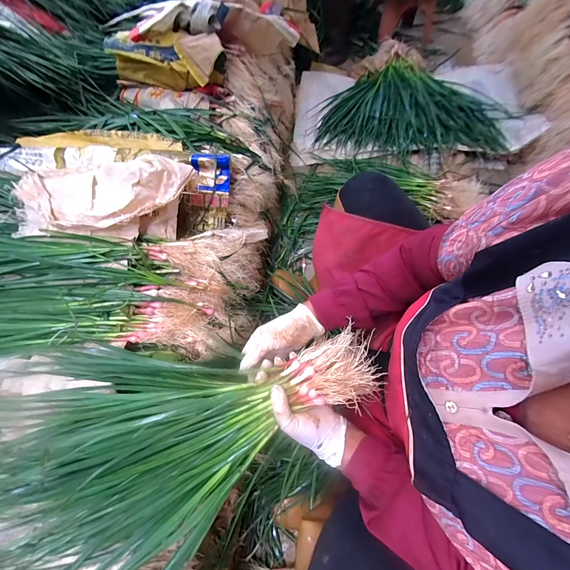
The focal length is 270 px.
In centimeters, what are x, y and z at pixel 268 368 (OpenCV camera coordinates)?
(-2.5, 12.3, 40.6)

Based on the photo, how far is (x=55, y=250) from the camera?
0.545 m

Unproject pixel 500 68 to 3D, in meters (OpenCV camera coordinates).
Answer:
(0.964, -0.968, 1.225)

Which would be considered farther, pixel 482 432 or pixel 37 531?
pixel 37 531

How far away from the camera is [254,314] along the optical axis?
753 mm

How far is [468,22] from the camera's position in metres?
1.565

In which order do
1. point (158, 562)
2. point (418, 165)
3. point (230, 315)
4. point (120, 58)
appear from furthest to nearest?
point (418, 165), point (120, 58), point (230, 315), point (158, 562)

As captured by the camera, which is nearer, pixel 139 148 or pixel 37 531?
pixel 37 531

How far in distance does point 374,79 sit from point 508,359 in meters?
1.473

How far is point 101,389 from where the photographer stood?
43.3 cm

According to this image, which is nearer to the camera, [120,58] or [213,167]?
[213,167]

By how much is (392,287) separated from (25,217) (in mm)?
757

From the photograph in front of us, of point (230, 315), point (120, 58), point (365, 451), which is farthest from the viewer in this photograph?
point (120, 58)

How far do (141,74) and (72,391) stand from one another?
0.897m

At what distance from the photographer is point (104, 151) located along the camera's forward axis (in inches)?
26.24

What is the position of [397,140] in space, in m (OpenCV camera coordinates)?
(0.450, -0.578, 1.100)

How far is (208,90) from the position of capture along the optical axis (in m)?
0.852

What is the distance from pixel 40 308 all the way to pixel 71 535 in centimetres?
37.7

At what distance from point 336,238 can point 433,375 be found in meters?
0.328

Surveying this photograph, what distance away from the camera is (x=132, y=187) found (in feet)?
1.831

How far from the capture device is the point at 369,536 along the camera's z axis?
12.82 inches

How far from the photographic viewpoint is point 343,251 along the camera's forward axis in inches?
20.82

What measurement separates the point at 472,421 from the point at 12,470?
620mm
